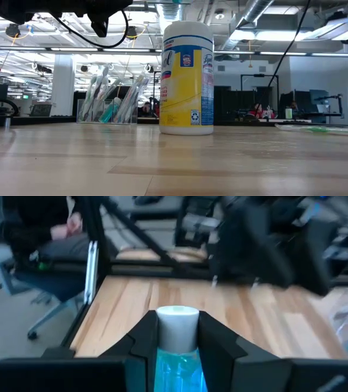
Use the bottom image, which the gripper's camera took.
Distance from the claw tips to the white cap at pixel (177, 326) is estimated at 2.0cm.
